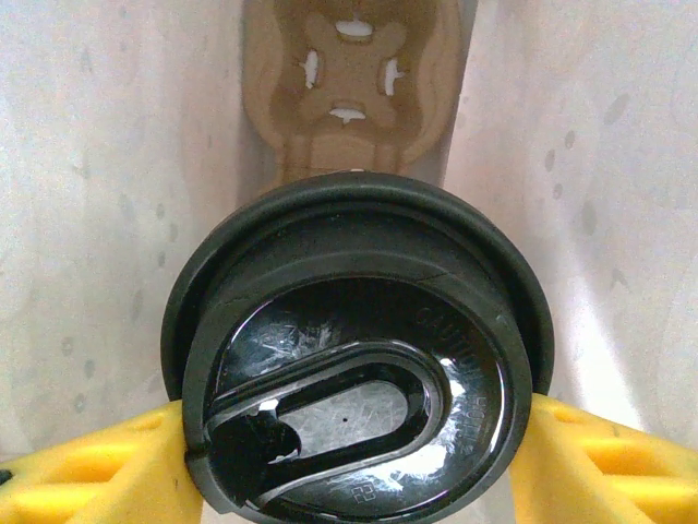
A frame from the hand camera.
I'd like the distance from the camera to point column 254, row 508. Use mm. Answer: Depth: 90 mm.
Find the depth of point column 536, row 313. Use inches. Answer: Point column 536, row 313 sits about 3.6 in away.
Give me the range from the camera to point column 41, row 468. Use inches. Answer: Estimated at 2.6 in.
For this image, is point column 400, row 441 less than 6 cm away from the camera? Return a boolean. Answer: False
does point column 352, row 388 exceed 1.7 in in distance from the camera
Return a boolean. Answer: True
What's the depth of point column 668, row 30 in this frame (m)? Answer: The depth is 0.218 m.
